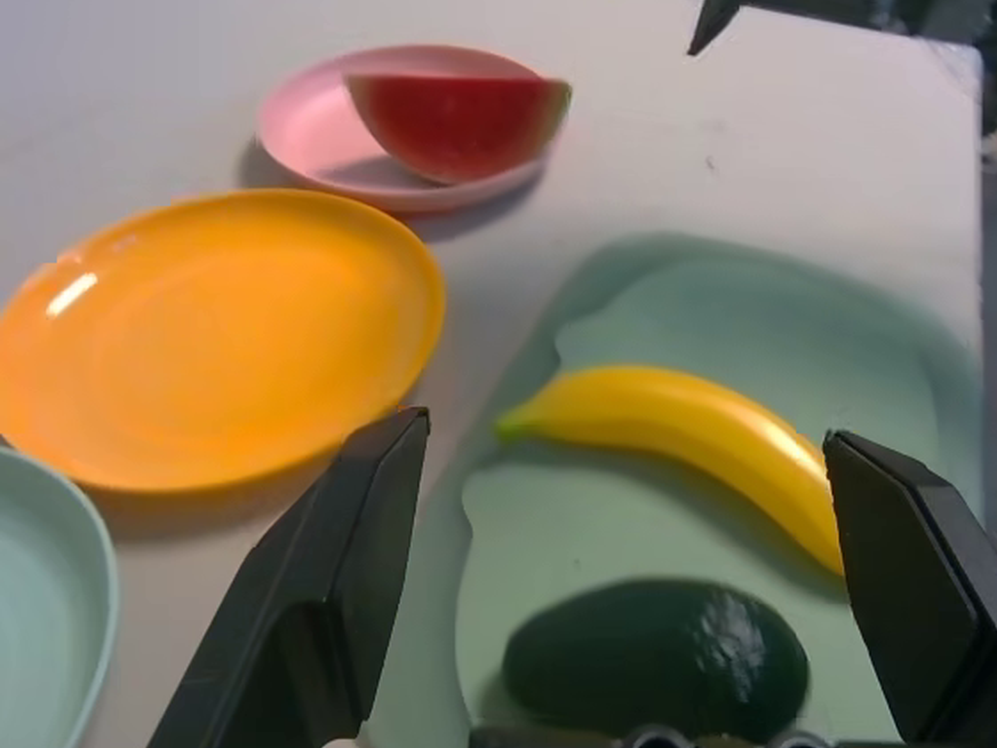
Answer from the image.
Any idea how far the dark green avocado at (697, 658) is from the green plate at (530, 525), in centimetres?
10.8
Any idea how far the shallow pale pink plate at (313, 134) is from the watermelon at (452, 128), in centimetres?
11.8
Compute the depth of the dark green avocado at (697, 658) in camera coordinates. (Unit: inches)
7.3
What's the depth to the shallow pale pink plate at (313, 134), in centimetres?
45.7
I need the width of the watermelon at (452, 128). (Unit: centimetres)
5.7
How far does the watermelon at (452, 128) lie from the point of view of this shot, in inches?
15.7
